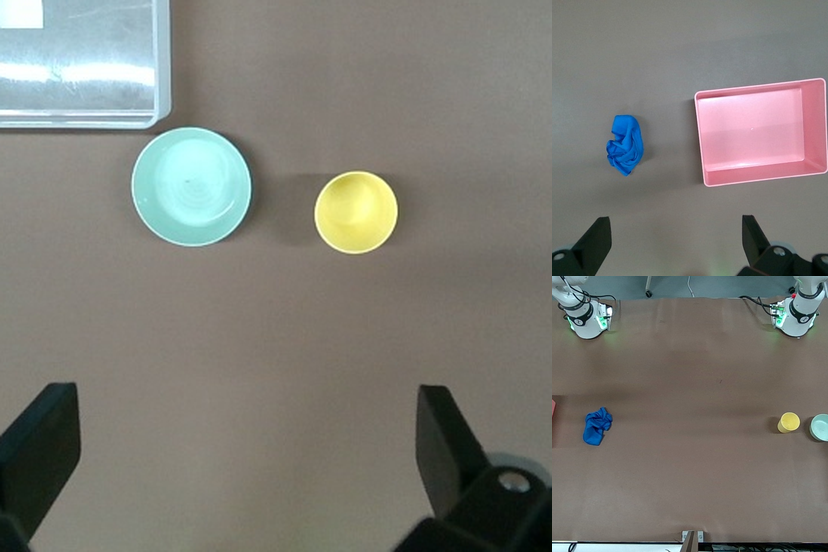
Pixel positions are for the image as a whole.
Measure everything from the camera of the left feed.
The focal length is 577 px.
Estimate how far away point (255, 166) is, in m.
0.613
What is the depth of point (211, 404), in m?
0.650
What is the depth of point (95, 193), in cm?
61.9
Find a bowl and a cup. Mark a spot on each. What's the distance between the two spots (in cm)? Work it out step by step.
Bowl: pixel (190, 186), depth ≈ 61.7 cm
Cup: pixel (357, 211), depth ≈ 60.1 cm
Difference in the image plane ≈ 17.8 cm
Depth difference = 61.7 - 60.1 = 1.6 cm
Distance = √(difference in the image plane² + depth difference²) = √(17.8² + 1.6²) = 17.9 cm
